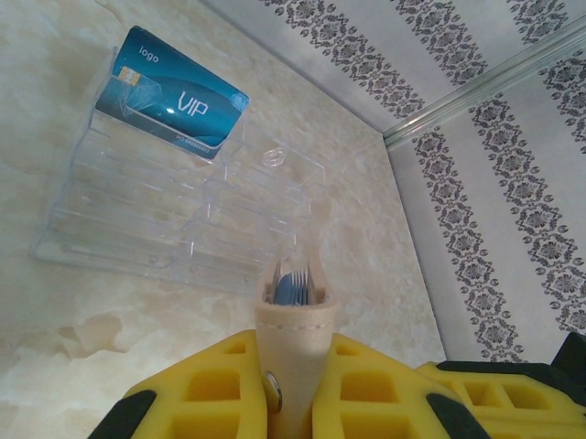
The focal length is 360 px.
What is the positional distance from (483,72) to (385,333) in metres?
0.58

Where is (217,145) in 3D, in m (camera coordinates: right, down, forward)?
(-0.052, -0.058, 0.271)

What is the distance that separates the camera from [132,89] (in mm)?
222

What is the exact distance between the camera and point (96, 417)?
22.1 centimetres

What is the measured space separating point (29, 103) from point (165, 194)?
0.12 m

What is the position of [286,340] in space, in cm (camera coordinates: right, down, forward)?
(0.0, 2.0, 6.1)

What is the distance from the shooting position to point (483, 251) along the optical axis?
2.273 ft

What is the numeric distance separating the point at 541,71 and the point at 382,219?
16.99 inches

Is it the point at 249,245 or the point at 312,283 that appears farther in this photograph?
the point at 249,245

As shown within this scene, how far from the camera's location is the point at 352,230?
1.805ft

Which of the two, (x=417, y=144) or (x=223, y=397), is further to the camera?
(x=417, y=144)

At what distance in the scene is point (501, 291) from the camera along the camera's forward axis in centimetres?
65.7

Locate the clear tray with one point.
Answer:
(137, 219)

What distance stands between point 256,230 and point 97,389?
0.21 m

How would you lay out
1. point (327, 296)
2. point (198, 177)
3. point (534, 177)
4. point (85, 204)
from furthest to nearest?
point (534, 177), point (198, 177), point (85, 204), point (327, 296)

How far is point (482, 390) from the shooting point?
0.11 m

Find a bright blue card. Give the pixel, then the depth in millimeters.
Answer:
(174, 91), 235 millimeters

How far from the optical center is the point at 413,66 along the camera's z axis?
2.273 feet

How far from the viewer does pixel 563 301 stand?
0.59 meters
